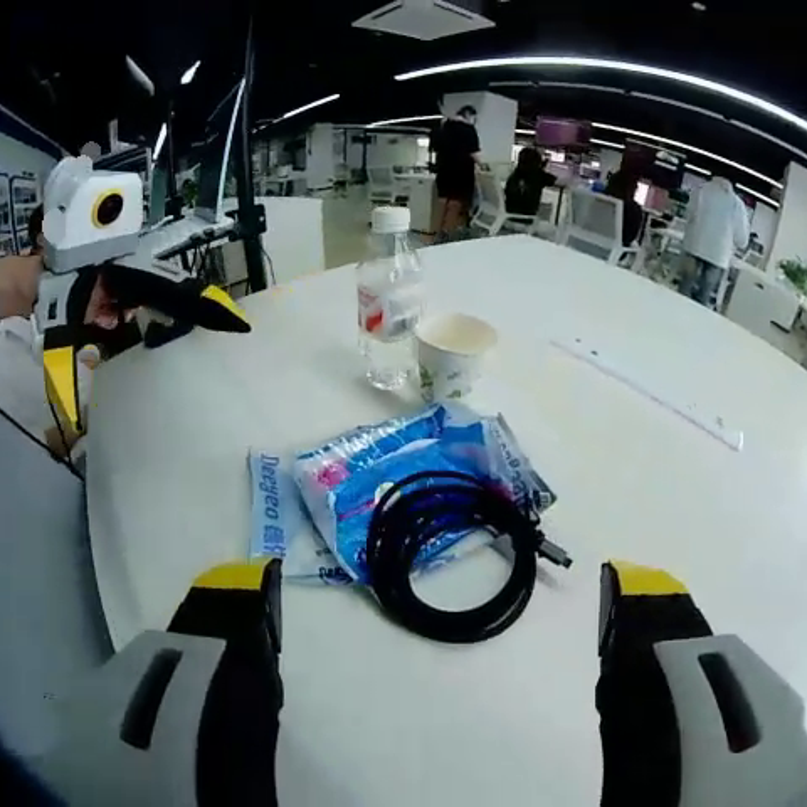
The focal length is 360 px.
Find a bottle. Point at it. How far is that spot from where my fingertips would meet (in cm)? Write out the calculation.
Where the fingertips would meet: at (465, 553), depth ≈ 12.8 cm
Bottle: at (389, 276), depth ≈ 28.2 cm
Forward = object depth − fingertip depth = 28.2 − 12.8 = 15.4 cm
Right of the fingertips ≈ -5.0 cm
Down from the fingertips ≈ -16.6 cm
Distance = √(forward² + right² + down²) = √(15.4² + (-5.0)² + (-16.6)²) = 23.2 cm
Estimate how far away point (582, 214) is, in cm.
203.6
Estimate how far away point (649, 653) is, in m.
0.054
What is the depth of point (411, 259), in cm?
29.0
